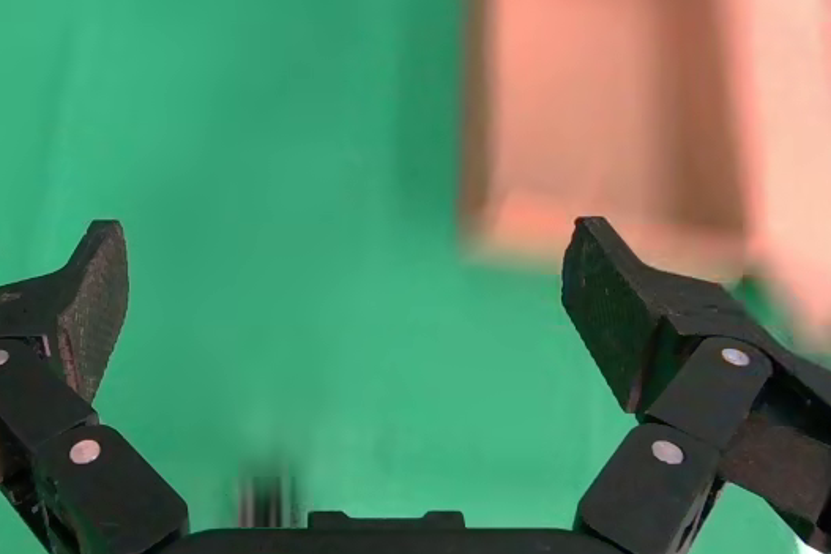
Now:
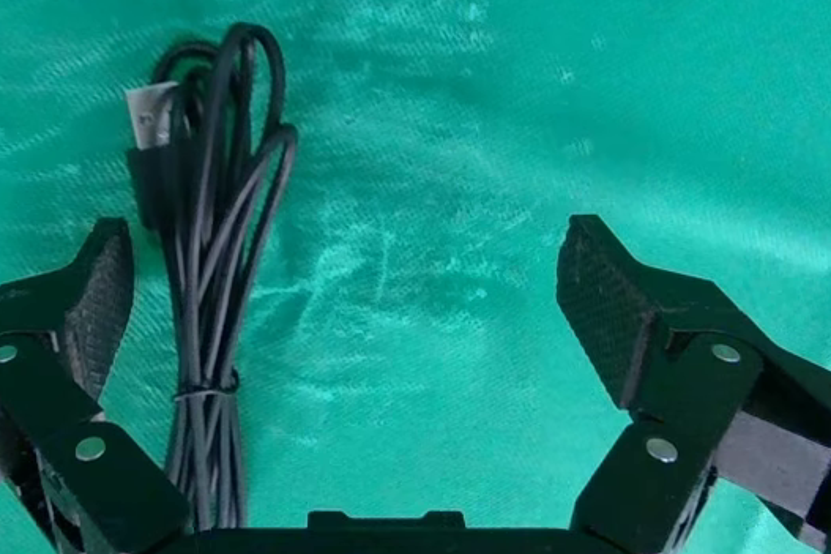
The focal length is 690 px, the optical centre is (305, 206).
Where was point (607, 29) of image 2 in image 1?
[421, 352]
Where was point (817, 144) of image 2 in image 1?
[537, 381]
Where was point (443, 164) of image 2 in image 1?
[364, 427]
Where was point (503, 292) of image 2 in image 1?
[408, 484]
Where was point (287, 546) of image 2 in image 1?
on the gripper
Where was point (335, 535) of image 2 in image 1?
on the gripper
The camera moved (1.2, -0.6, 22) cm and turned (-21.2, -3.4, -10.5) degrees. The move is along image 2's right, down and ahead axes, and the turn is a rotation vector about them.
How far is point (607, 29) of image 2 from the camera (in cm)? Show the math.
In image 1: (421, 352)
Lens distortion: small
Without the rotation = (421, 352) rotated by (21.2, 3.4, 10.5) degrees = (457, 118)
Parallax in x = 457 − 607 = -150 px
Pixels from centre = 457 − 305 = 152 px
Depth = (focal length × move right − pixels from centre × move ahead) ÷ parallax = (690 × 1.2 − 152 × 22) ÷ (-150) = (828 − 3344) ÷ (-150) = -2516 ÷ (-150) = 16.8 cm
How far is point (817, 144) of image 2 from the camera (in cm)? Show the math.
In image 1: (537, 381)
Lens distortion: small
Without the rotation = (537, 381) rotated by (21.2, 3.4, 10.5) degrees = (562, 166)
Parallax in x = 562 − 817 = -255 px
Pixels from centre = 562 − 305 = 257 px
Depth = (focal length × move right − pixels from centre × move ahead) ÷ parallax = (690 × 1.2 − 257 × 22) ÷ (-255) = (828 − 5654) ÷ (-255) = -4826 ÷ (-255) = 18.9 cm
